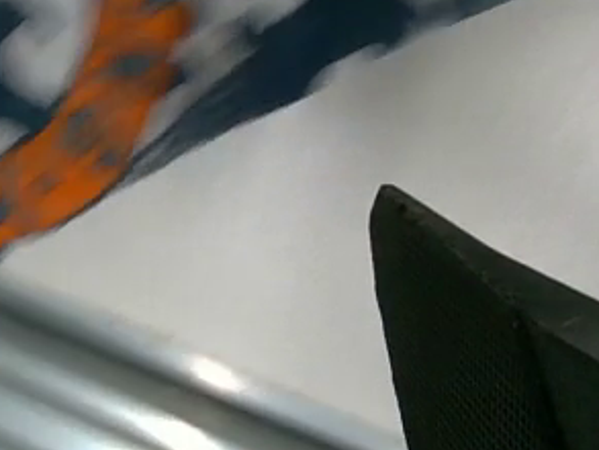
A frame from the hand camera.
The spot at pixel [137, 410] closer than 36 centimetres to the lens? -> Yes
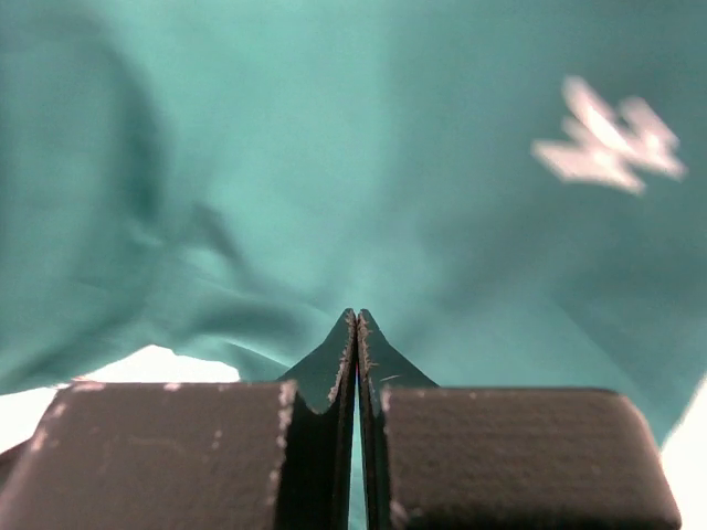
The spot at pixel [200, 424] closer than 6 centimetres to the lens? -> Yes
